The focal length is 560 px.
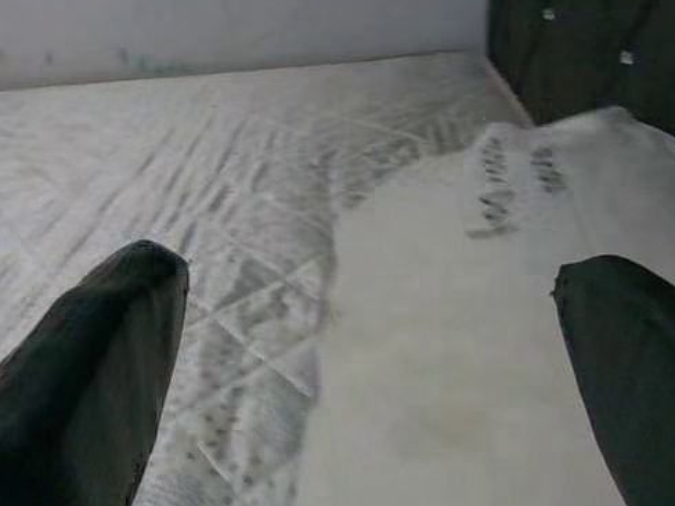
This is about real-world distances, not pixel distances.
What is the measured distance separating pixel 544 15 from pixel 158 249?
0.862 m

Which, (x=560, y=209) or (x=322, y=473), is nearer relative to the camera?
(x=322, y=473)

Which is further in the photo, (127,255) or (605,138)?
(605,138)

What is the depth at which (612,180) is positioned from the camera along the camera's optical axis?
0.382 meters

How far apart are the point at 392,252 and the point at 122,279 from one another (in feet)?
1.159

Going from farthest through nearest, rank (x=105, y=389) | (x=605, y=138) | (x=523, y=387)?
(x=605, y=138) → (x=523, y=387) → (x=105, y=389)

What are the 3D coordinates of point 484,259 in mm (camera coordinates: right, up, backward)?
(92, -4, -350)

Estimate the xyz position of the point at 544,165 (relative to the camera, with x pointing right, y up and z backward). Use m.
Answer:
(0.153, 0.065, -0.415)

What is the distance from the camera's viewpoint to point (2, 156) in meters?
1.004

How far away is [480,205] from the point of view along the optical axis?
39.9 centimetres

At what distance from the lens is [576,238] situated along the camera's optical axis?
1.094 ft

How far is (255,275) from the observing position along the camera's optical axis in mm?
638

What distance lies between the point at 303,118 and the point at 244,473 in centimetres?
71.4

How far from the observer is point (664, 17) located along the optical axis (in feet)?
1.621

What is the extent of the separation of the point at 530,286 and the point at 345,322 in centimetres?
14.2

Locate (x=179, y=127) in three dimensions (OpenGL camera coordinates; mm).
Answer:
(-294, 233, -1042)

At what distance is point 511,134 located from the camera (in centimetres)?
49.7

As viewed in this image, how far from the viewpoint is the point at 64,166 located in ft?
3.083

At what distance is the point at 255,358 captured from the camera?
0.532m

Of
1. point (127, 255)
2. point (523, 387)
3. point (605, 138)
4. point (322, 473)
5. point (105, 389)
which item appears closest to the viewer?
point (105, 389)

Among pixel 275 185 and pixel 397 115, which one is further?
pixel 397 115

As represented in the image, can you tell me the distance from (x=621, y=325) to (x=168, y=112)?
1.136 metres
